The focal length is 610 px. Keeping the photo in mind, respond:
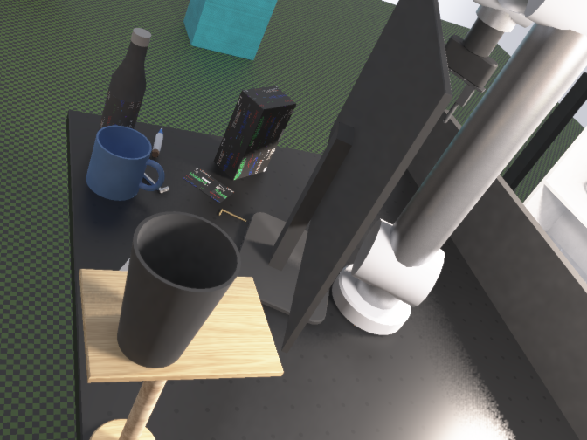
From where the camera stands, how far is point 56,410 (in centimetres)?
165.6

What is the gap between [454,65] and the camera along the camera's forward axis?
4.246 feet

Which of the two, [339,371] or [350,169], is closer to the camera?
[350,169]

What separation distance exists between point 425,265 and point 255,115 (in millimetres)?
409

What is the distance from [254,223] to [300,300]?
365 mm

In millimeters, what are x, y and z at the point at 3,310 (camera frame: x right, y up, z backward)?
(-879, -274, -1817)

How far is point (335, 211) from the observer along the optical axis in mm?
786

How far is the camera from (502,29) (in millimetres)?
1195

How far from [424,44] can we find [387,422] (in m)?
0.535

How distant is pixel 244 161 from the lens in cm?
116.6

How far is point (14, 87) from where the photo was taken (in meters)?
2.651

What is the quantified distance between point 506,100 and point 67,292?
160.3 cm

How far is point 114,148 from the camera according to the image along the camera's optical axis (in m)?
1.044

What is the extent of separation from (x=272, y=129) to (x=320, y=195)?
278 mm

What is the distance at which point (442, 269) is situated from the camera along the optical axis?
125.0 cm

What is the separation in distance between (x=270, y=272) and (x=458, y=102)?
61.0 cm

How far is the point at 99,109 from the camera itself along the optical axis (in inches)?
109.59

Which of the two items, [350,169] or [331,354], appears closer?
[350,169]

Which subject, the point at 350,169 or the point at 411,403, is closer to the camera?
the point at 350,169

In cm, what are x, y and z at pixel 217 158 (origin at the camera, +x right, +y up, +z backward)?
(-15.0, 12.2, -119.9)

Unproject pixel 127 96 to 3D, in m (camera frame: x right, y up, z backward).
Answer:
(-0.283, 0.210, -1.025)
